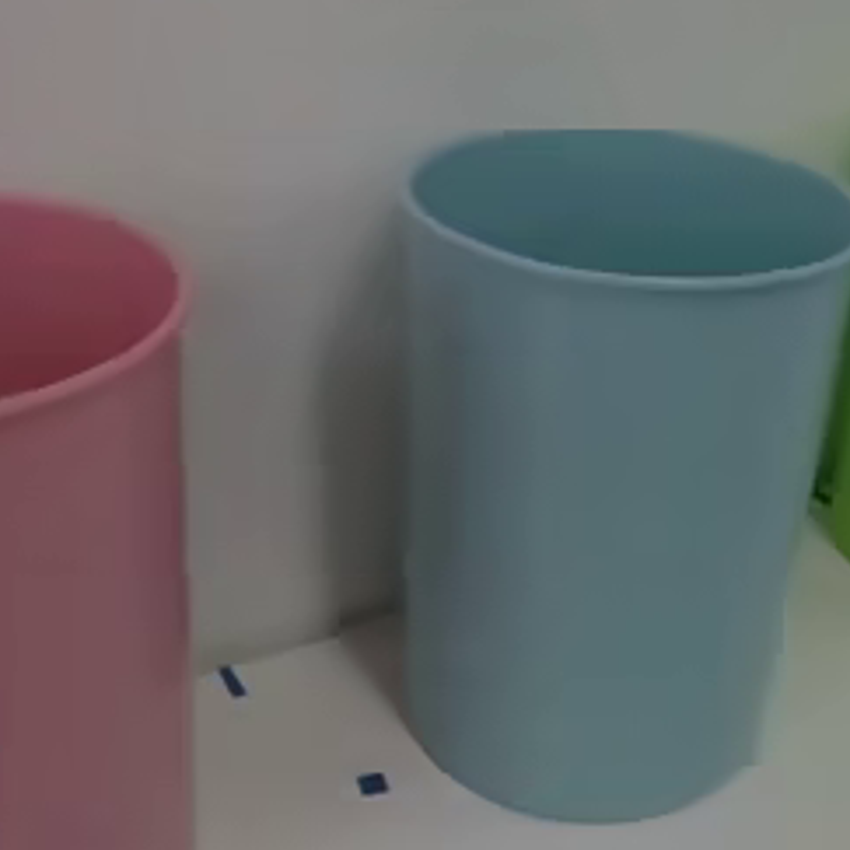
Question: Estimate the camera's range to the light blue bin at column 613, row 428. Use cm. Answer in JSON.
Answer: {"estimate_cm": 44.1}

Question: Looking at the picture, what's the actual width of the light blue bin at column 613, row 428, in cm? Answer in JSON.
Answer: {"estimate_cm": 14.5}

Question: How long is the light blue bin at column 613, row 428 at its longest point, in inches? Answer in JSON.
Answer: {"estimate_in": 10.4}

